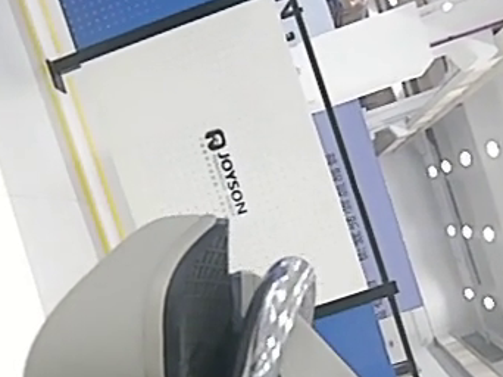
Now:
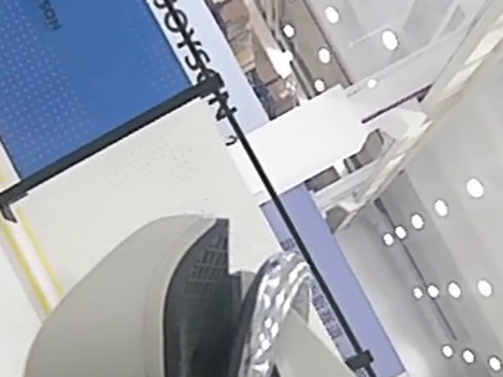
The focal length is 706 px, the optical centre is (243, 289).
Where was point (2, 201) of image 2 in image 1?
[55, 69]
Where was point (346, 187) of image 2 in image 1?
[400, 111]
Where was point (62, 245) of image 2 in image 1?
[107, 125]
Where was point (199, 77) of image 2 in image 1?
out of view
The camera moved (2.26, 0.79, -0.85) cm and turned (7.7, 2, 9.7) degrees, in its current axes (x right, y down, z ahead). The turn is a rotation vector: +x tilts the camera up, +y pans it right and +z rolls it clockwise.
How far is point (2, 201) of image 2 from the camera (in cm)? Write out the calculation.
In image 1: (55, 69)
Lens distortion: small
Without the rotation = (55, 69) rotated by (-7.7, -2, -9.7) degrees = (8, 203)
Disparity in x = 8 - 2 = 6 px, too small to triangulate
Estimated depth: about 305.8 cm
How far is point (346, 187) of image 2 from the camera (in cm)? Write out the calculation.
In image 1: (400, 111)
Lens distortion: small
Without the rotation = (400, 111) rotated by (-7.7, -2, -9.7) degrees = (347, 189)
Disparity in y = 189 - 187 = 2 px, too small to triangulate
Estimated depth: about 656.5 cm
